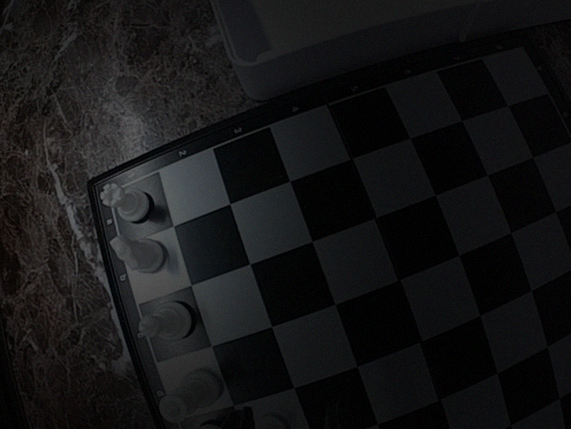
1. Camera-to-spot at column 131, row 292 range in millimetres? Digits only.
189
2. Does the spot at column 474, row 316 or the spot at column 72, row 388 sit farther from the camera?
spot at column 72, row 388
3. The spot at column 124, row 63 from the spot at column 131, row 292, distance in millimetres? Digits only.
153
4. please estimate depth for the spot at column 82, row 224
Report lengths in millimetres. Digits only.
218
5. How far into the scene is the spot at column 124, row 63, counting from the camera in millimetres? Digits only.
236
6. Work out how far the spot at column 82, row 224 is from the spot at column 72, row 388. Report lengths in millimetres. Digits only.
103
